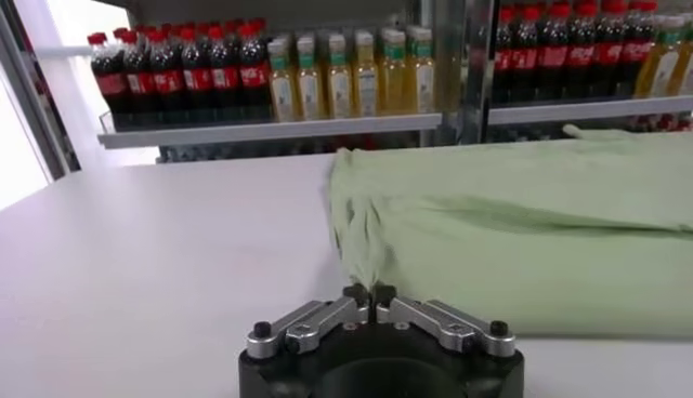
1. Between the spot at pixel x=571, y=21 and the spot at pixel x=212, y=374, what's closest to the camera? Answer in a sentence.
In the comparison between the spot at pixel x=571, y=21 and the spot at pixel x=212, y=374, the closer to the camera is the spot at pixel x=212, y=374.
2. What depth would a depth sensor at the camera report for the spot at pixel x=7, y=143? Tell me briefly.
The spot at pixel x=7, y=143 sits 63.1 in from the camera.
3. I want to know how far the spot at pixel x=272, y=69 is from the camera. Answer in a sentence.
The range from the camera to the spot at pixel x=272, y=69 is 35.0 in.
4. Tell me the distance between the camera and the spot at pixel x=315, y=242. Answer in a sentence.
The distance between the lens and the spot at pixel x=315, y=242 is 11.5 in.
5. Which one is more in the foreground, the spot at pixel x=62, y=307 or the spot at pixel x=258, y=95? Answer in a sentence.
Of the spot at pixel x=62, y=307 and the spot at pixel x=258, y=95, the shallower in depth is the spot at pixel x=62, y=307.
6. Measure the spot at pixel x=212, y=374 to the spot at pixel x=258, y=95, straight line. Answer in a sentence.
Measured in 3D, the distance from the spot at pixel x=212, y=374 to the spot at pixel x=258, y=95 is 32.4 in.
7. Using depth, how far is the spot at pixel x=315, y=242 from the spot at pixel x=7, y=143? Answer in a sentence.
The actual distance between the spot at pixel x=315, y=242 and the spot at pixel x=7, y=143 is close to 79.7 in.
